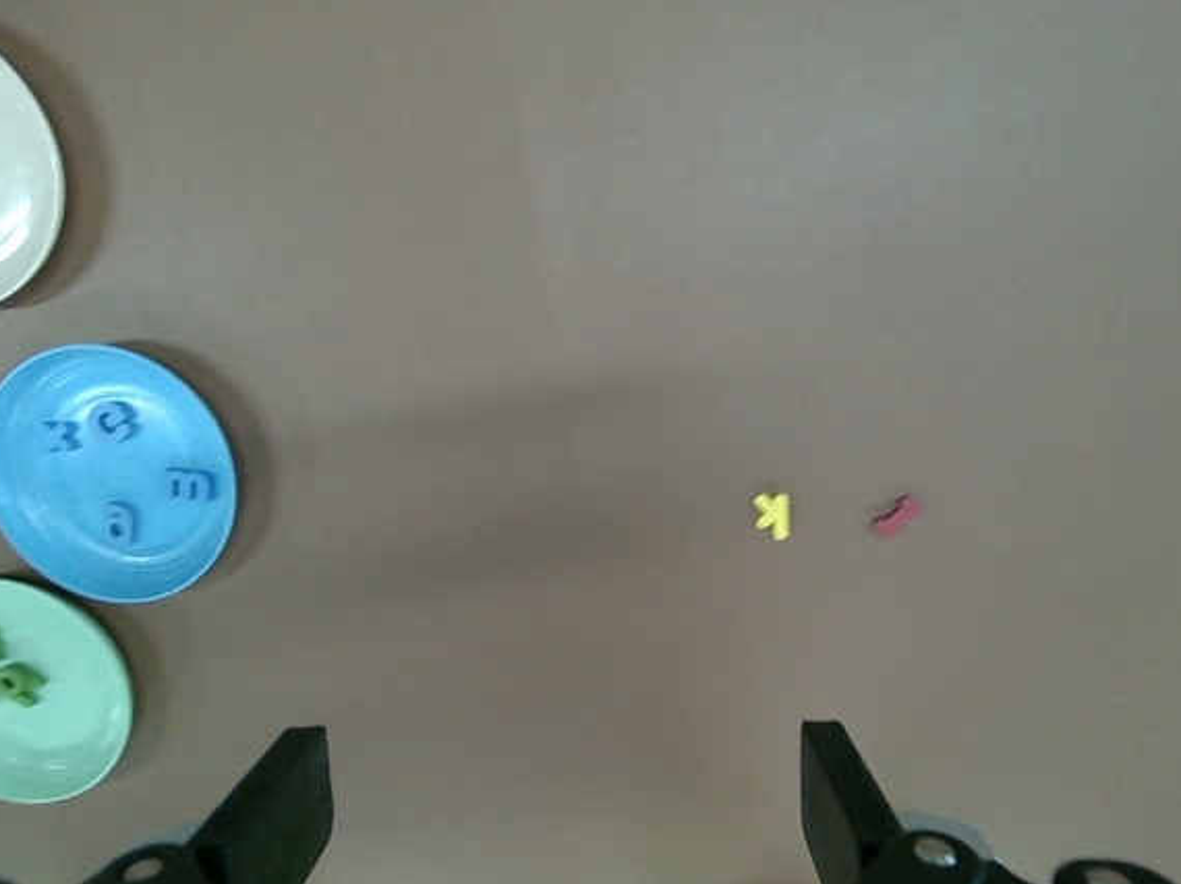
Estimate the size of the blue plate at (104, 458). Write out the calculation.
True size ~ 19.8 cm
Edges: (9, 375), (204, 570)
Size in pixels = sqrt((204 - 9)**2 + (570 - 375)**2) = 276 px
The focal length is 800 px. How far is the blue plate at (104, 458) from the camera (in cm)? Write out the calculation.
Distance from the camera = focal length * true size / size in pixels = 800 * 19.8 / 276 = 57.4 cm
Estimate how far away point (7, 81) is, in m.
0.543
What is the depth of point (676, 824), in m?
0.650
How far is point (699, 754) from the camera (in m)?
0.632
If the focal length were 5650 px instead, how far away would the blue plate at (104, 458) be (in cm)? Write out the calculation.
Distance from the camera = focal length * true size / size in pixels = 5650 * 19.8 / 276 = 405.3 cm
